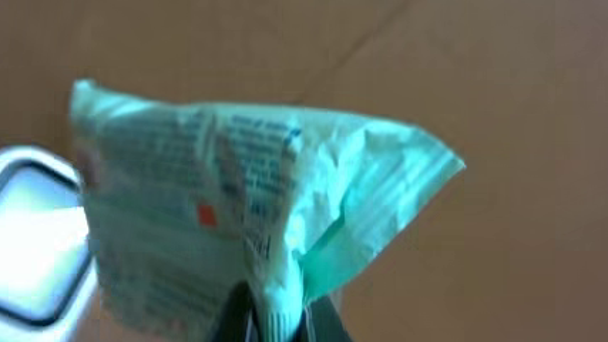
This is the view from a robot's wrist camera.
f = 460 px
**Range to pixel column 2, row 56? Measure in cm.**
It's about 29.6 centimetres away.

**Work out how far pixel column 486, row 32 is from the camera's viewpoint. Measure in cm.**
I'd estimate 26.5 centimetres.

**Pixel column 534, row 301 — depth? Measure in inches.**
It's about 16.7 inches away.

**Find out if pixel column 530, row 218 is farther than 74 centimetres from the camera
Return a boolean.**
False

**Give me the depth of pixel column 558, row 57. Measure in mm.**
Roughly 272 millimetres.

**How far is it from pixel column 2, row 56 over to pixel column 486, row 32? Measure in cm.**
About 31.0 centimetres apart.

